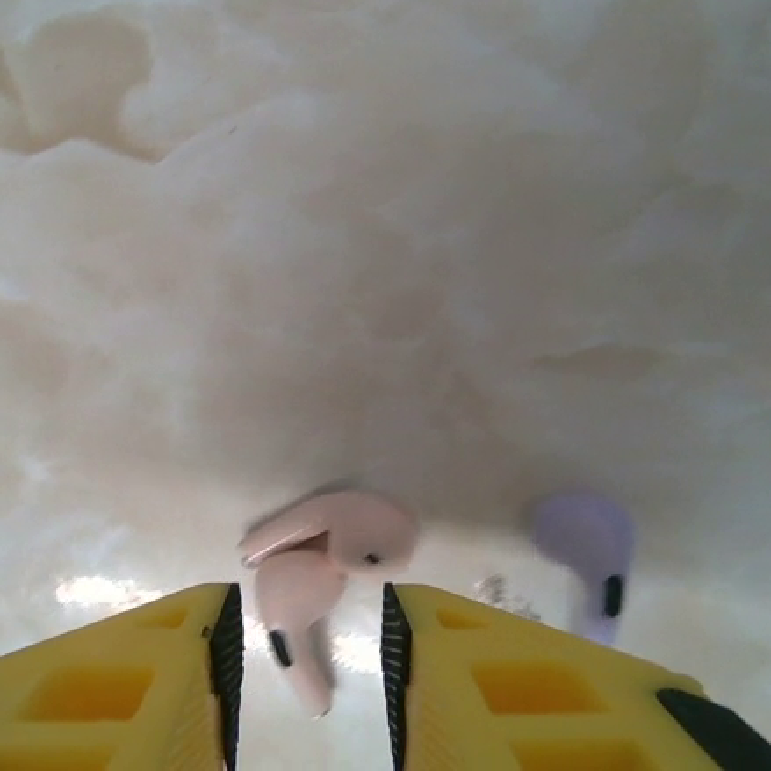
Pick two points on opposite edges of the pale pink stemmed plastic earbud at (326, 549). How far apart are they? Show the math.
Actual size ≈ 3.5 cm
Opposite edges: (272, 647), (359, 491)
Size in pixels = √((359 - 272)² + (647 - 491)²) = 179 px
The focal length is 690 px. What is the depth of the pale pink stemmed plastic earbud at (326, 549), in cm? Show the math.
Distance from the camera = focal length × actual size / size in pixels = 690 × 3.5 / 179 = 13.5 cm
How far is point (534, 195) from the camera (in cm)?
12.0
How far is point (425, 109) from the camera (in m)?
0.121
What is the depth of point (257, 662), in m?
0.136
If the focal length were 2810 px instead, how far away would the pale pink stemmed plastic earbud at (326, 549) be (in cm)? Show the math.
Distance from the camera = focal length × actual size / size in pixels = 2810 × 3.5 / 179 = 54.9 cm
